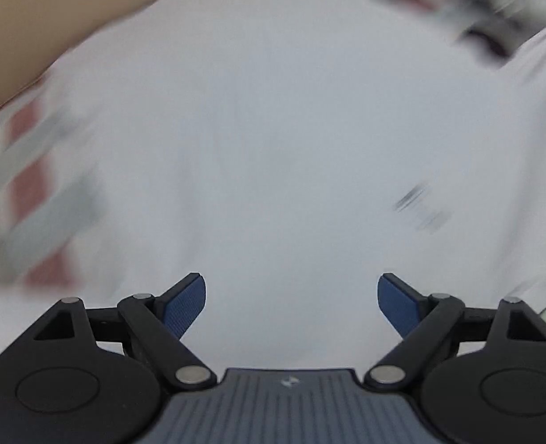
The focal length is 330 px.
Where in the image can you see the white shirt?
[284, 140]

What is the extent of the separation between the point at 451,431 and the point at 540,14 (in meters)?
0.622

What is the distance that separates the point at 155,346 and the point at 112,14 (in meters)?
0.551

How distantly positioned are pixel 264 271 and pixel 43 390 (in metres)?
0.248

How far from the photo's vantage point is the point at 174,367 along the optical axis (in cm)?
6.7

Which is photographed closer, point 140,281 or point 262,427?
point 262,427

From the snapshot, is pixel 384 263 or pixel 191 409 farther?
pixel 384 263

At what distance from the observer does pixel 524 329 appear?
73mm

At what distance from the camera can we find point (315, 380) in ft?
0.204

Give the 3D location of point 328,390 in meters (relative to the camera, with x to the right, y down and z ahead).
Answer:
(0.011, 0.033, 0.059)

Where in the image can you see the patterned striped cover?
(40, 202)

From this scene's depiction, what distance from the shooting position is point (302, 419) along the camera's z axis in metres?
0.052

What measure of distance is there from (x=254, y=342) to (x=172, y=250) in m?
0.114

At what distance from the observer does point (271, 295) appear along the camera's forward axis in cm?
28.6

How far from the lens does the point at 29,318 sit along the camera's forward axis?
0.876 feet

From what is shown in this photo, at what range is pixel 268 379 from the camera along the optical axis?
2.47 inches

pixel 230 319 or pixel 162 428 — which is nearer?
pixel 162 428

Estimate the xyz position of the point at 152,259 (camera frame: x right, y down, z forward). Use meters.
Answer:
(-0.115, 0.036, 0.301)

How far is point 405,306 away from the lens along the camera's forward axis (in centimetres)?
11.4
